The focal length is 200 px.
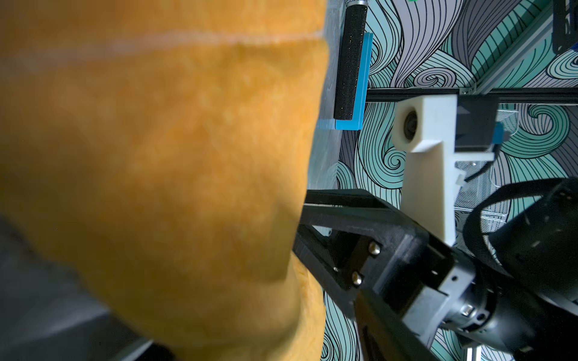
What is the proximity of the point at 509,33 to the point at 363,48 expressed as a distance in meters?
0.334

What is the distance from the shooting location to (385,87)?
686mm

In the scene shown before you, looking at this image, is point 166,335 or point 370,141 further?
point 370,141

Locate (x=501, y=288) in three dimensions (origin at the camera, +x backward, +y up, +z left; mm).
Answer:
(-145, -72, -155)

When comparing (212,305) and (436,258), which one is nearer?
(212,305)

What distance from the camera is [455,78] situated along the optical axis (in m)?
0.586

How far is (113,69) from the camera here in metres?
0.042

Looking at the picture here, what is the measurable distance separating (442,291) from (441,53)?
63.9 cm

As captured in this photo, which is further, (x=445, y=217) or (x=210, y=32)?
(x=445, y=217)

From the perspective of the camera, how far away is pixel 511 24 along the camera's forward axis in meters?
0.429

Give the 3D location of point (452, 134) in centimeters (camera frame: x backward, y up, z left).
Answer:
(-12.6, 2.8, -10.4)

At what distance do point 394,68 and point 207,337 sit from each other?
73.8 centimetres

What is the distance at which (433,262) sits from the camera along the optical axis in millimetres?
116

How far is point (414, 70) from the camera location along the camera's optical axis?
0.592m

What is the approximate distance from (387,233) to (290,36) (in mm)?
110

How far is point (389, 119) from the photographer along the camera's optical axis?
27.81 inches

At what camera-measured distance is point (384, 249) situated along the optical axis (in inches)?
4.81
